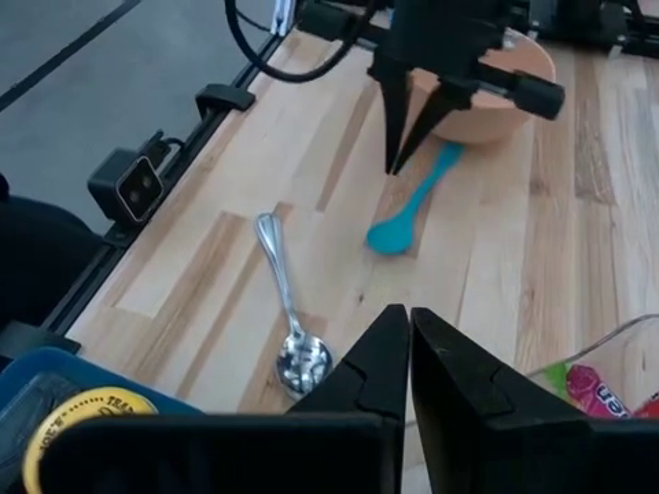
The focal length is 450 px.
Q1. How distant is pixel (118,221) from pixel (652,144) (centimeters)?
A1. 53.2

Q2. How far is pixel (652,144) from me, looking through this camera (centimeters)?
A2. 44.7

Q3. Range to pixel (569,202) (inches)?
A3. 15.8

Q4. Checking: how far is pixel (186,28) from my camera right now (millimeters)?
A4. 2271

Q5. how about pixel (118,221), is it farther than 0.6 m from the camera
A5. no

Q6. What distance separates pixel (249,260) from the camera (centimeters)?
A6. 37.4

